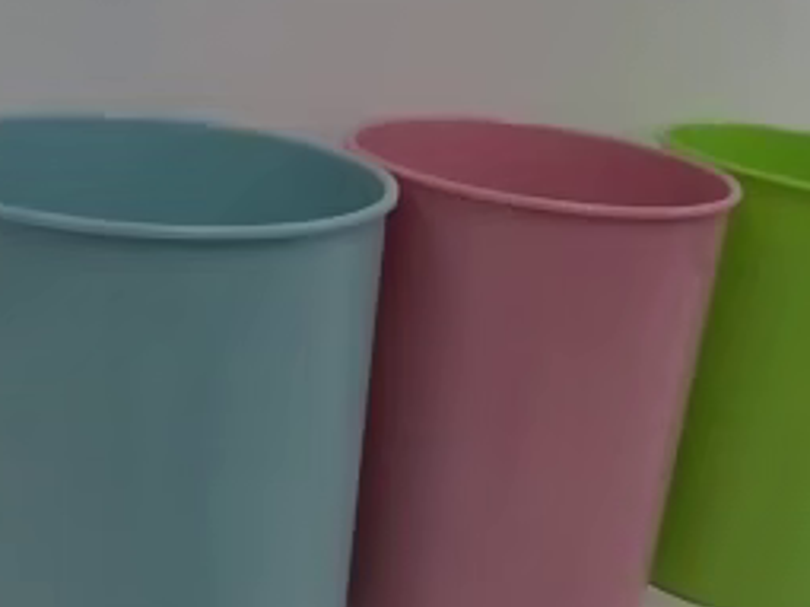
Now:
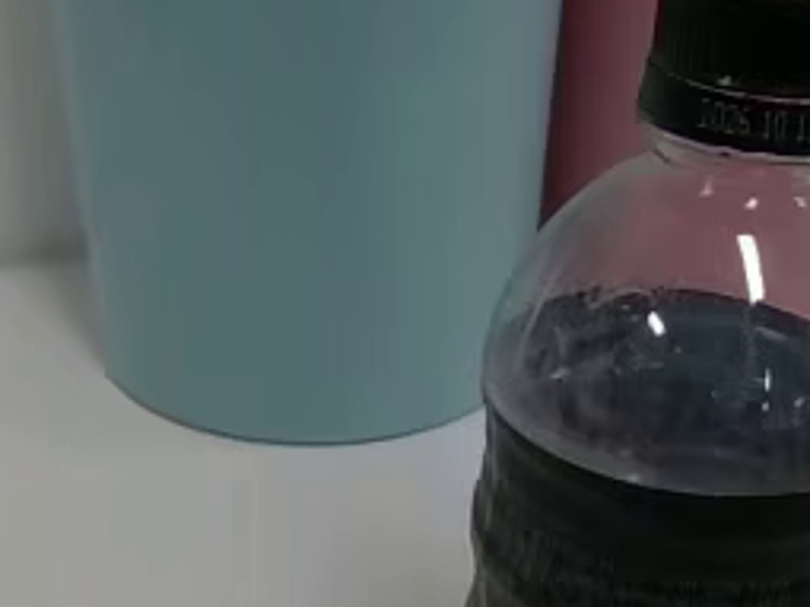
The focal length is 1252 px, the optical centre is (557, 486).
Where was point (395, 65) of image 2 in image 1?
[236, 525]
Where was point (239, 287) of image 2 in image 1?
out of view
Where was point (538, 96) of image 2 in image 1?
[348, 517]
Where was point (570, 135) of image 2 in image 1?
[366, 514]
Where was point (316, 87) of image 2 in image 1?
[170, 548]
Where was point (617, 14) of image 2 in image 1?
[405, 427]
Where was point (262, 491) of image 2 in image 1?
out of view
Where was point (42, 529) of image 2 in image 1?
out of view
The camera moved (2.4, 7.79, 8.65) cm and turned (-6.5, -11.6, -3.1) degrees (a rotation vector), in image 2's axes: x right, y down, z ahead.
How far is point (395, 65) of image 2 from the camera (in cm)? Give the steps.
Same point in image 1: (236, 525)
Lens distortion: small
Corrected for the turn = (236, 525) rotated by (6.5, 11.6, 3.1) degrees = (498, 373)
Disparity in y = 373 - 65 = 308 px
Pixels from centre = 373 - 486 = -113 px
Depth = (focal length * move down - pixels from centre * move ahead) / disparity = (1252 * 7.79 - (-113) * 8.65) / 308 = (9753.08 - (-977.45)) / 308 = 10730.53 / 308 = 34.8 cm
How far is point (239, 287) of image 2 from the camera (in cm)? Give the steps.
Same point in image 1: out of view, so can't triangulate
Depth ~ 37.3 cm
